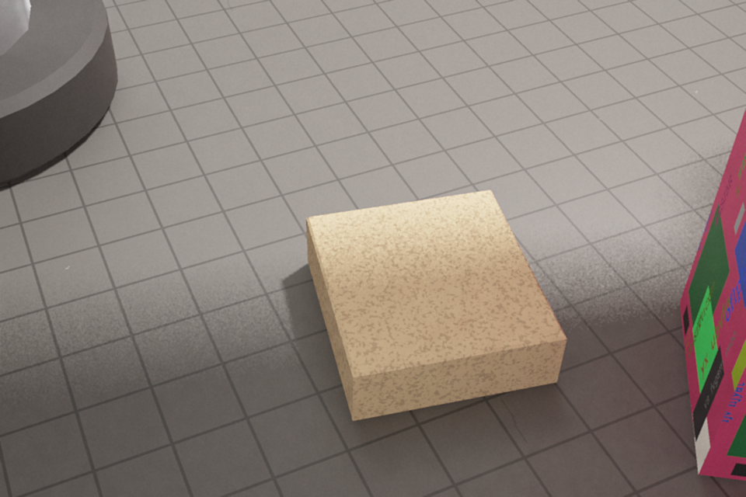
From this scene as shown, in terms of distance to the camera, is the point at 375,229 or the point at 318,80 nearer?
the point at 375,229

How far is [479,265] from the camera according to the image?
316 mm

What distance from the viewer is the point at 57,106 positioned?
1.218 ft

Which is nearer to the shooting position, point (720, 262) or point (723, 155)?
point (720, 262)

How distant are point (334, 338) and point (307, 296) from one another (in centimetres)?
3.1

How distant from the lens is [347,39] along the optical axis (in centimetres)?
45.5

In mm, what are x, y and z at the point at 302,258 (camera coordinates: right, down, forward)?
(-25, 3, 349)

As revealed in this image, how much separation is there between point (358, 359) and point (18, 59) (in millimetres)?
190

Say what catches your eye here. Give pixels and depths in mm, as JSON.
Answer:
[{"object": "box", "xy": [430, 304], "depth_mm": 303}]

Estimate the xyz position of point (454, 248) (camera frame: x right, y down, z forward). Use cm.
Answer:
(2.7, 0.0, 32.1)

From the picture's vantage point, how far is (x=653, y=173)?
0.387 metres

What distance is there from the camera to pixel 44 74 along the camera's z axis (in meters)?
0.367

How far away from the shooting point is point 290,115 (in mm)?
411

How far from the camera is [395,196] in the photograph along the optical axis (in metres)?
0.374

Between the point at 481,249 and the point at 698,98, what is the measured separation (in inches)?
6.37

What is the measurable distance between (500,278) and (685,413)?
0.070 m

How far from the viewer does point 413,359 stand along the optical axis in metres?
0.287
